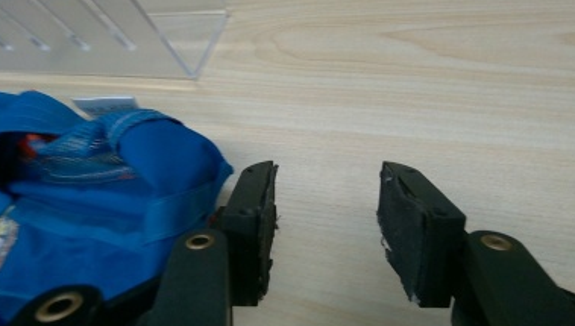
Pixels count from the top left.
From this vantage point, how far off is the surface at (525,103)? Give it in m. 0.147 m.
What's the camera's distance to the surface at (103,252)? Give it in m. 0.169 m.
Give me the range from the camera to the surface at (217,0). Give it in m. 0.238 m.
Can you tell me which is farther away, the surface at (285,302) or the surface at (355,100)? The surface at (355,100).
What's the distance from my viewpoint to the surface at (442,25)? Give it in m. 0.182 m.
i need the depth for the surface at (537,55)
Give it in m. 0.157 m.
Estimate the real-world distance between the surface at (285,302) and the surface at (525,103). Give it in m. 0.139 m.
